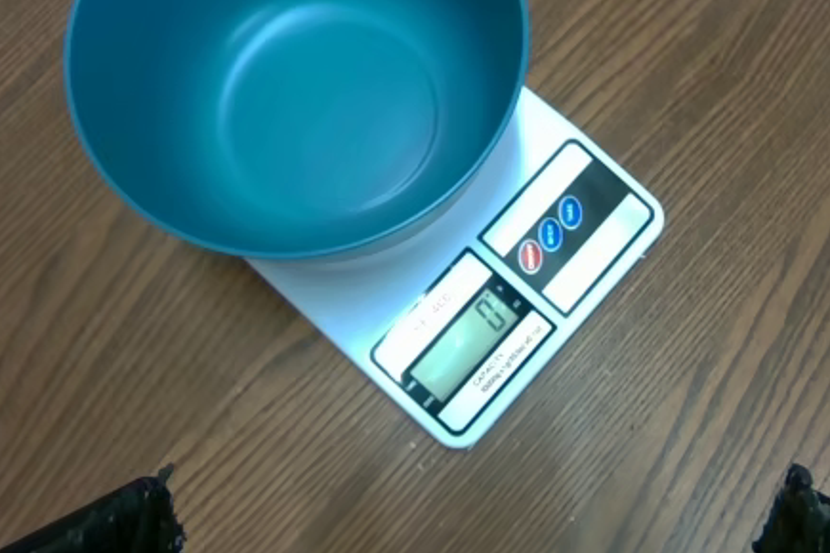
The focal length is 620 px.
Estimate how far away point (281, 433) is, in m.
0.292
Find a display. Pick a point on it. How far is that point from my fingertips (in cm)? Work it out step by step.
Where the fingertips would meet: at (475, 514), depth: about 9.5 cm
Display: at (485, 321), depth: about 28.4 cm
Forward = object depth - fingertip depth = 28.4 - 9.5 = 18.9 cm
Right of the fingertips: about 0.3 cm
Down from the fingertips: about -2.2 cm
Total distance = sqrt(forward^2 + right^2 + down^2) = sqrt(18.9^2 + 0.3^2 + (-2.2)^2) = 19.0 cm
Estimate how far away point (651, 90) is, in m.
0.325
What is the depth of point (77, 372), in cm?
30.0
